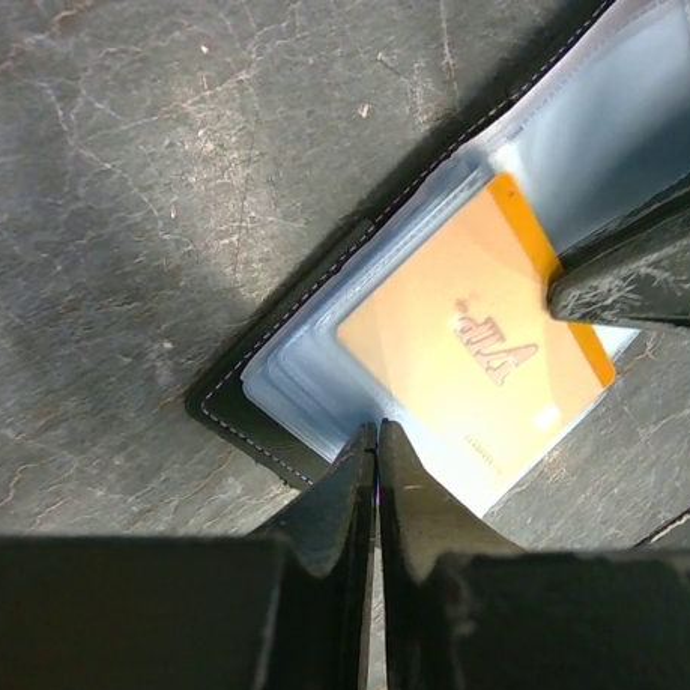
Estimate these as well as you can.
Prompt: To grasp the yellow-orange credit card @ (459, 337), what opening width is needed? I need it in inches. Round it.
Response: 2 inches

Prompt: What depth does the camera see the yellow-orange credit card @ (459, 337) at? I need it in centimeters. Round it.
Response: 15 centimeters

